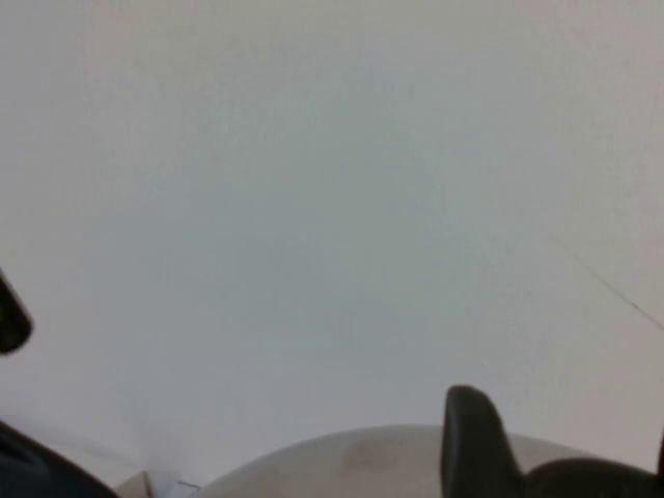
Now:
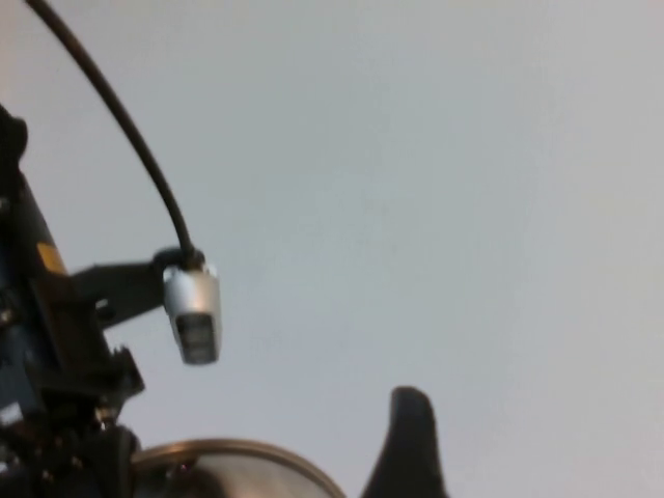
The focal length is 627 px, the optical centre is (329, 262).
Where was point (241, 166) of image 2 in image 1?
out of view
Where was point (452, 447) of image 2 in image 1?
[323, 194]
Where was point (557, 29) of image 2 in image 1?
out of view
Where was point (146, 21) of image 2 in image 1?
out of view
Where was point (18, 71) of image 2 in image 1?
out of view
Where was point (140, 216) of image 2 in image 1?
out of view
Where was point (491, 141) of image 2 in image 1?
out of view
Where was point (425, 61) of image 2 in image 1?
out of view
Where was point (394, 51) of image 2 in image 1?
out of view
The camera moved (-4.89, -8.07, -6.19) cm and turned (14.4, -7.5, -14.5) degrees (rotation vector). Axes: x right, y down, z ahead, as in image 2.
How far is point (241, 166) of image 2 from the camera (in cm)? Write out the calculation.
In image 1: out of view, so can't triangulate
Estimated depth ≈ 62.7 cm
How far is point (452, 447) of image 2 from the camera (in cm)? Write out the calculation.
In image 1: (323, 194)
Lens distortion: small
Without the rotation = (323, 194) rotated by (-14.4, 7.5, 14.5) degrees = (403, 362)
Shift in y = 362 - 447 = -85 px
Pixels from centre = 362 - 262 = 100 px
Depth = (focal length * move down - pixels from centre * move ahead) / shift = (627 * (-8.07) - 100 * (-6.19)) / (-85) = (-5059.89 - (-619)) / (-85) = -4440.89 / (-85) = 52.2 cm
